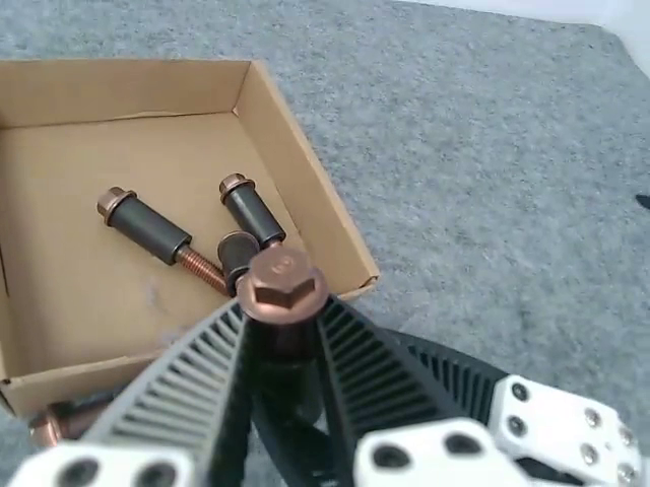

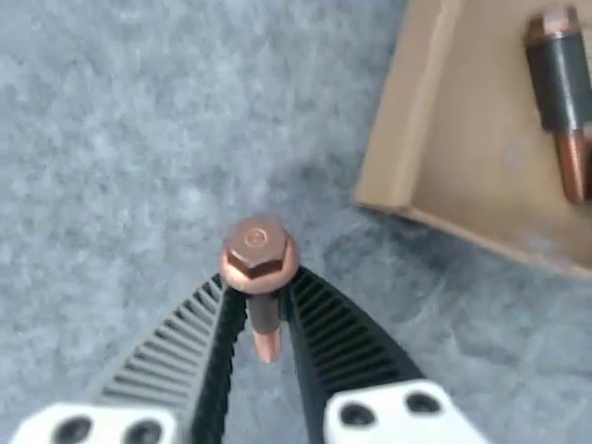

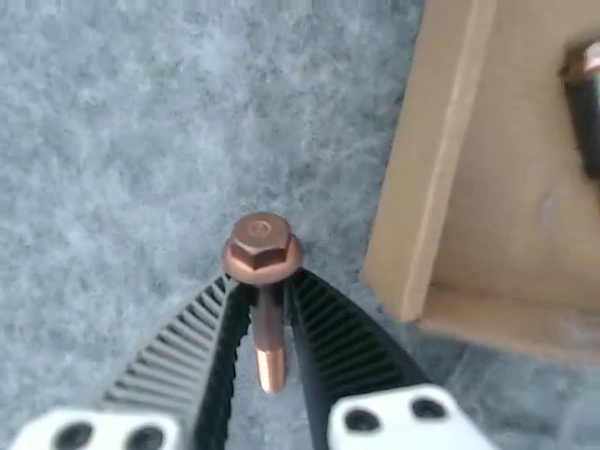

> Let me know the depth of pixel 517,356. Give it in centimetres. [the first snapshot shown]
25.8 cm
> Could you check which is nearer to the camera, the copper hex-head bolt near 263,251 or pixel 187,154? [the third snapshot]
the copper hex-head bolt near 263,251
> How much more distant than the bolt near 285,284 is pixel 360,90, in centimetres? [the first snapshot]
24.3 cm
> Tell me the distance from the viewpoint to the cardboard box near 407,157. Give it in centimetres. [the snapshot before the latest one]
11.5 cm
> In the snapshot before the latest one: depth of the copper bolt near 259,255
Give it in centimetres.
9.6 cm
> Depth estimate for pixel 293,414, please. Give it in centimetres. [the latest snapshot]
14.6 cm
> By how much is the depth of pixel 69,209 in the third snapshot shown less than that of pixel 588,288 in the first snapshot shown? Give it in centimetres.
17.7 cm
